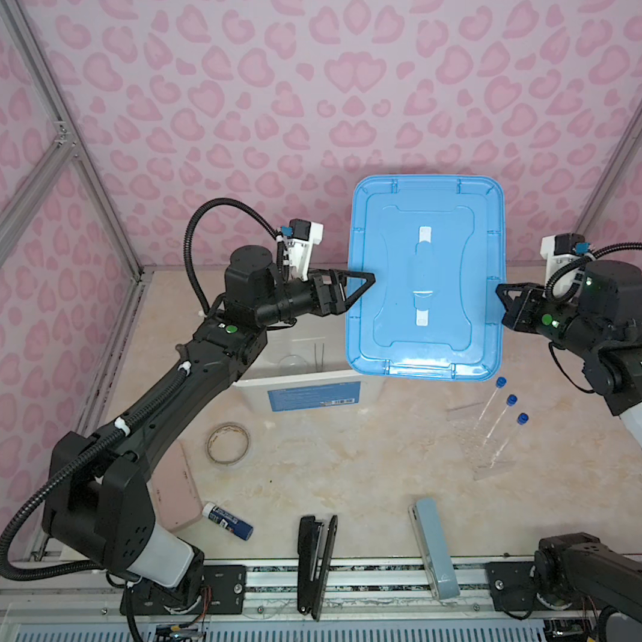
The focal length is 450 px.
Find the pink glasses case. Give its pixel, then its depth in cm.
(174, 486), 83.5 cm
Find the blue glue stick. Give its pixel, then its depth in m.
(210, 510), 0.811 m
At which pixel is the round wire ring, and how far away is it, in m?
(228, 443), 0.921 m
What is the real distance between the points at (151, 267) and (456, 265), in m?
0.884
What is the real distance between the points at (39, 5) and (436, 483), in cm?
112.2
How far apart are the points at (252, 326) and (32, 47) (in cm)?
67.5
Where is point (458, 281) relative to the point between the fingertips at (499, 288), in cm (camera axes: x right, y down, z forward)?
-6.4, -1.2, 0.8
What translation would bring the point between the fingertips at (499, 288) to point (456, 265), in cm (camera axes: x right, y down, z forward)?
-6.5, -3.8, 1.5
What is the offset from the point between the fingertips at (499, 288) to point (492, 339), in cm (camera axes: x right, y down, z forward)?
-1.2, 8.2, 0.1
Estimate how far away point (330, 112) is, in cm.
95.0
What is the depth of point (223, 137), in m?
0.986
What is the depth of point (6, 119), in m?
0.794
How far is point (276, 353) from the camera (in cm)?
103.2
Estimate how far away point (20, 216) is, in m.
0.772
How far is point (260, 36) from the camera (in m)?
0.840
